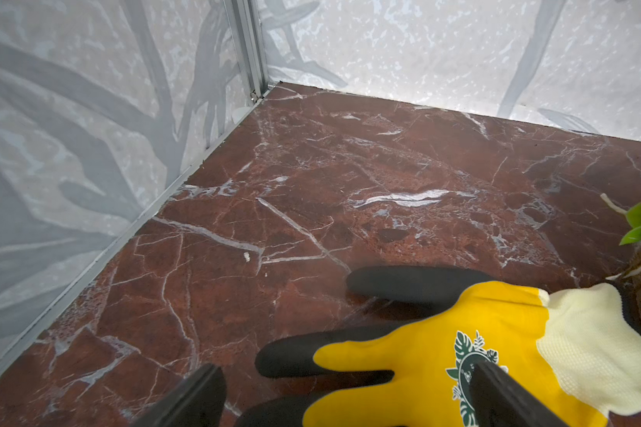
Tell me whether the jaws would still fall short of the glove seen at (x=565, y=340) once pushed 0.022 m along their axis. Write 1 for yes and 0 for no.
1
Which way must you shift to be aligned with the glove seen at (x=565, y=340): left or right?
right
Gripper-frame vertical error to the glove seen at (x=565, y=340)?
down by 0.038 m
